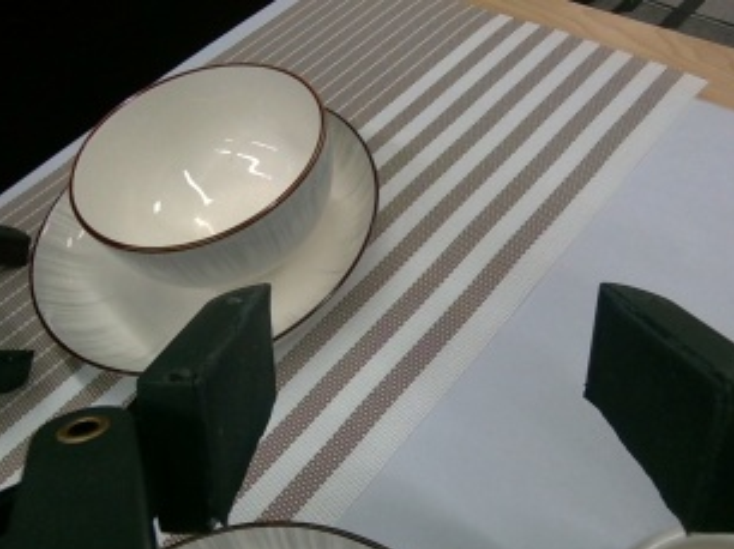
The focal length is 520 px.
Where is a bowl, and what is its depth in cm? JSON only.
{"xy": [202, 173], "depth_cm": 26.7}
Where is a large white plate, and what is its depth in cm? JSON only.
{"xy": [113, 312], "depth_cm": 26.5}
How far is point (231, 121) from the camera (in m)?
0.267
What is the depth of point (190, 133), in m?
0.267
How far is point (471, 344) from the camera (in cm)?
23.9
